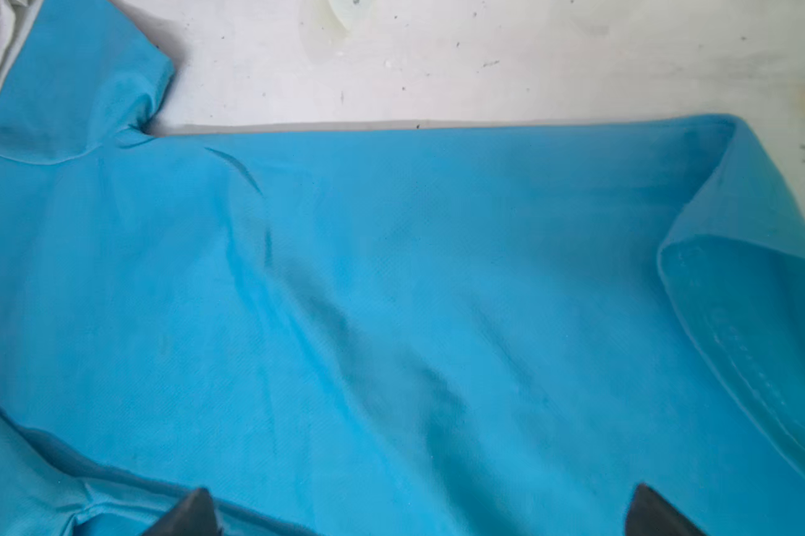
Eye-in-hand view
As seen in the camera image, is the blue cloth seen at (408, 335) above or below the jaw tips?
Above.
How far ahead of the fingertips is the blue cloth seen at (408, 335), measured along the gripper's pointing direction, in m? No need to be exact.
0.10
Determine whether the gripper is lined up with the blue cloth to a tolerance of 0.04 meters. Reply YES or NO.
YES.
